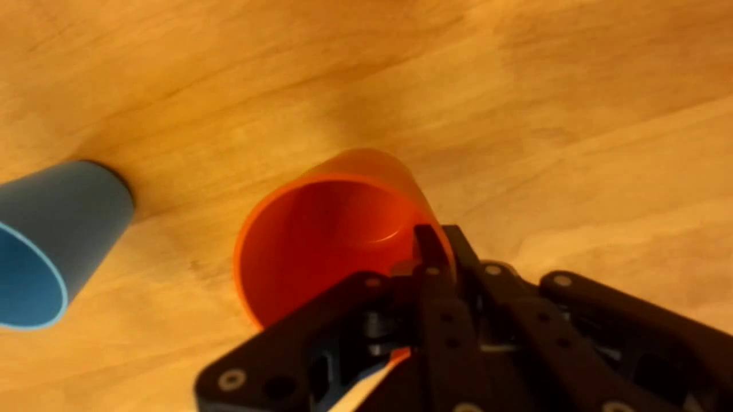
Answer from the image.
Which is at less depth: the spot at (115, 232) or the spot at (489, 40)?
It looks like the spot at (489, 40) is nearer.
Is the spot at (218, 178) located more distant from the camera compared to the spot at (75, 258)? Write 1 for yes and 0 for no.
1
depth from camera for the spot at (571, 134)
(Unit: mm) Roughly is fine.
Roughly 235mm from the viewpoint.
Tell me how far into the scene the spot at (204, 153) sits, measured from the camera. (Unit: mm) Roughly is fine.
Approximately 261mm.
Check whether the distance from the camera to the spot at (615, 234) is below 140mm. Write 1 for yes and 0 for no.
0
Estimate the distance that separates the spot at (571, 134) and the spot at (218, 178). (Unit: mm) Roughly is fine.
roughly 213mm
